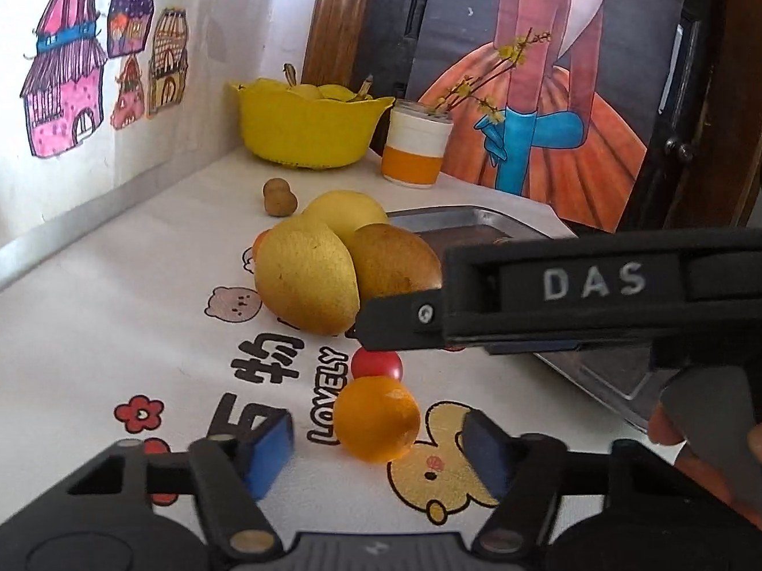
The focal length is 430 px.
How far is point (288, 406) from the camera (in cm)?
18.0
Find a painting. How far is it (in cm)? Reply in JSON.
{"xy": [541, 61], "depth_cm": 72.9}
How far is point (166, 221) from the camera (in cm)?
30.5
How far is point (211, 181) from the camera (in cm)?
40.6
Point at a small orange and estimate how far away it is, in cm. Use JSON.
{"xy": [376, 419], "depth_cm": 15.0}
